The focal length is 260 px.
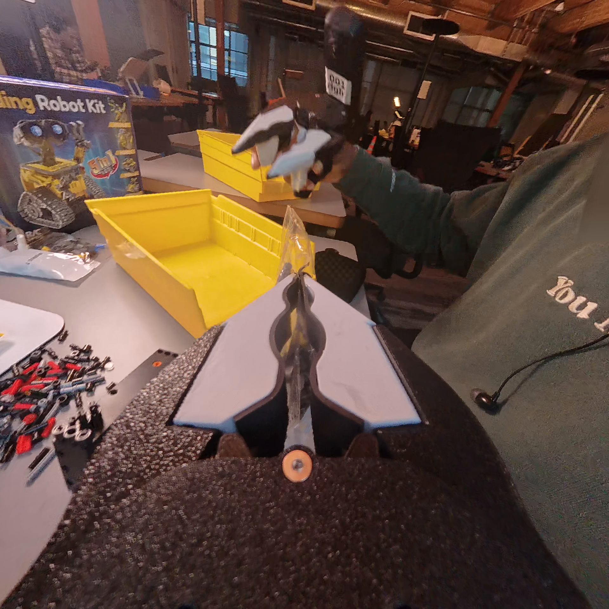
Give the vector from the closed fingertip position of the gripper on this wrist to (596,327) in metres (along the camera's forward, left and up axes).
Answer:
(0.024, -0.202, -0.030)

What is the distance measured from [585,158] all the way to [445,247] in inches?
8.45

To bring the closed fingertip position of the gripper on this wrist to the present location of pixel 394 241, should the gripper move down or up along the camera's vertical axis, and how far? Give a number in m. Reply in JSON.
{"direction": "up", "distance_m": 0.111}

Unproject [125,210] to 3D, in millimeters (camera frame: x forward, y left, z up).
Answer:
(421, 295, 155)

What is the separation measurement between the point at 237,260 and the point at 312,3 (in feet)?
22.530

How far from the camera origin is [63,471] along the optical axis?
176mm

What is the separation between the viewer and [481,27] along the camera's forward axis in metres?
4.800

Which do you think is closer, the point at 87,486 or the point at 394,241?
the point at 87,486

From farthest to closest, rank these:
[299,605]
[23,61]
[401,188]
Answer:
[23,61] > [401,188] > [299,605]

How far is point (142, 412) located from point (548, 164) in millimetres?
453

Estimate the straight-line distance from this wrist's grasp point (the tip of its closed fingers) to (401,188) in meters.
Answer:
0.371

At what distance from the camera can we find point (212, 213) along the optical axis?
537 mm

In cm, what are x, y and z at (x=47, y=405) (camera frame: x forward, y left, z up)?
(24.4, 24.5, -9.7)

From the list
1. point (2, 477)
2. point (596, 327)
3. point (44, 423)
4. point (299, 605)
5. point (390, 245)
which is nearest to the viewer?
point (299, 605)

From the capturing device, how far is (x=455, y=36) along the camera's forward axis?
498.7cm

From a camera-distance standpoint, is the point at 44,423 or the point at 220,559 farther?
the point at 44,423

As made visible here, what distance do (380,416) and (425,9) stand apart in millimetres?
7606

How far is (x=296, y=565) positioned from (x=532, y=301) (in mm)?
280

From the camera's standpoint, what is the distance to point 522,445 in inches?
7.03

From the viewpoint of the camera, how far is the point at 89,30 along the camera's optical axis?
9.309 ft

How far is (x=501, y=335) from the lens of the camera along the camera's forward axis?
236 millimetres

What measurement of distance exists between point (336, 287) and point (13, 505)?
0.432 metres

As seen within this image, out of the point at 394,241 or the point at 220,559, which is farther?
the point at 394,241

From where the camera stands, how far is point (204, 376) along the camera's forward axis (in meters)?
0.076

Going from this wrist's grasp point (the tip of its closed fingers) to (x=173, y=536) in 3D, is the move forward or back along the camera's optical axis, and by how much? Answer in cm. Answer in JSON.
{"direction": "back", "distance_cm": 11.0}

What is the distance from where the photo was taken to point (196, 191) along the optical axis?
49.9 cm

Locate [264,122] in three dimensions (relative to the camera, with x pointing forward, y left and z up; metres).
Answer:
(0.303, 0.048, 0.215)
